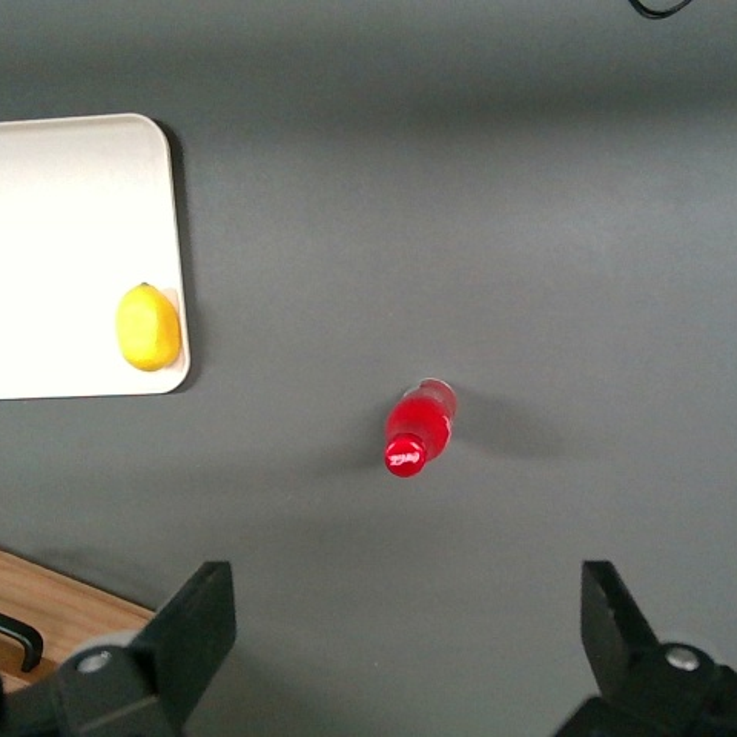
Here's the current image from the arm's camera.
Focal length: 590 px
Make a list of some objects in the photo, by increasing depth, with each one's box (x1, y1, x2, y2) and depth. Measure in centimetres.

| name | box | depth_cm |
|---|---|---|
| red bottle | [384, 379, 458, 478] | 42.2 |
| yellow lemon | [117, 283, 181, 372] | 54.7 |

